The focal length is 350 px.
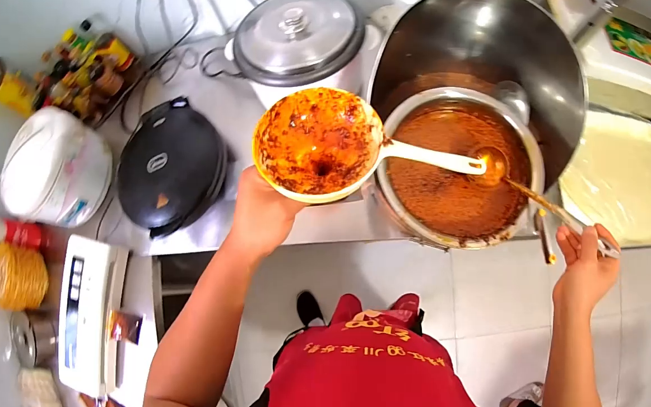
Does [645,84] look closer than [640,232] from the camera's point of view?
Yes

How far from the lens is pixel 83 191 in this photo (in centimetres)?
68.5

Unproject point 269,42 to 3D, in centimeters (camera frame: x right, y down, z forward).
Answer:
(-12.1, -32.2, 62.7)

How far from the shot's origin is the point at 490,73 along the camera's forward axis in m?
0.649

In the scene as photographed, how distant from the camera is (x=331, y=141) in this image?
1.095 ft

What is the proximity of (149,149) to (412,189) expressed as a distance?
0.575m

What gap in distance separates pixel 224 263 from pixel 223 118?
1.997 feet

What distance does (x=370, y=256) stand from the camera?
4.731ft

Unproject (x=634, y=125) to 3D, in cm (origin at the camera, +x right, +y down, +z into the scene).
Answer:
(81.4, -26.4, 64.1)

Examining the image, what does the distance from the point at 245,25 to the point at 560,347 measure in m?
0.775

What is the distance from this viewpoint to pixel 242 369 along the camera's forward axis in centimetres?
137.2

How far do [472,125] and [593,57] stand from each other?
338 mm

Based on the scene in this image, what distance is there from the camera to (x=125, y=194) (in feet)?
2.299

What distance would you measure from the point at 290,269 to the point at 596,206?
46.03 inches

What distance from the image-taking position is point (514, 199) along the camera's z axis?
53.3cm

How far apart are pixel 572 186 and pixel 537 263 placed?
1.048m

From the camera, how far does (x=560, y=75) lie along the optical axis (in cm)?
54.8

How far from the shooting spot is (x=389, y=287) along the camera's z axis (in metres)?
1.385

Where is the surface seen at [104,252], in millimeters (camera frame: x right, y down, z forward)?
(-519, 85, 673)
